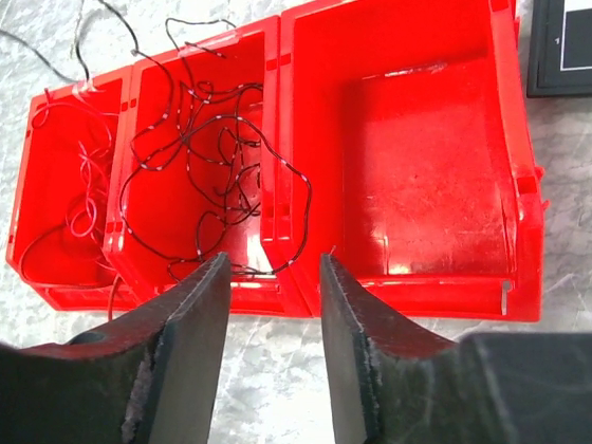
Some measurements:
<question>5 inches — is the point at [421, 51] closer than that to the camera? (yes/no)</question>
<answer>no</answer>
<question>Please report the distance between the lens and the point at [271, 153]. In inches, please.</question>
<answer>9.0 inches</answer>
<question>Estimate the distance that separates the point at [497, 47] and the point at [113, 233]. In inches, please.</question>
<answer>9.6 inches</answer>
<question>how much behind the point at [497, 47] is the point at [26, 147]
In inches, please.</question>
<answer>5.8 inches</answer>
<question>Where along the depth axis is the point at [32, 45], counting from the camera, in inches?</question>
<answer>20.2 inches</answer>
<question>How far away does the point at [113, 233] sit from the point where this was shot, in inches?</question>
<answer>10.7 inches</answer>
